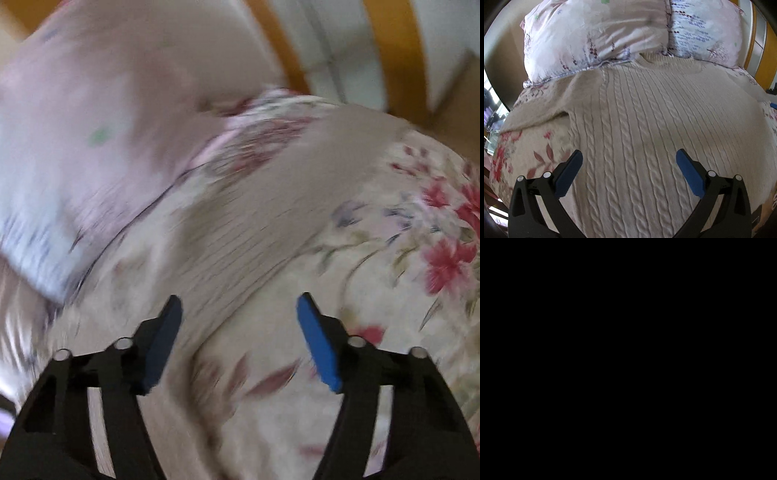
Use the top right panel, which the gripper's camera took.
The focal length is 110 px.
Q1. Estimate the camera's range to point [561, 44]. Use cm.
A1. Approximately 22.0 cm.

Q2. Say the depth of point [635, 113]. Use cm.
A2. 17.9 cm, roughly.

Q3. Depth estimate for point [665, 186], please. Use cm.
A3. Estimated at 10.8 cm.

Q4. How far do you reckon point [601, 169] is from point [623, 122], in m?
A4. 0.077 m

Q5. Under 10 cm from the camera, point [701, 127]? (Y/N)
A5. N

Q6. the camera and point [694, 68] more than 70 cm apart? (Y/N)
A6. N

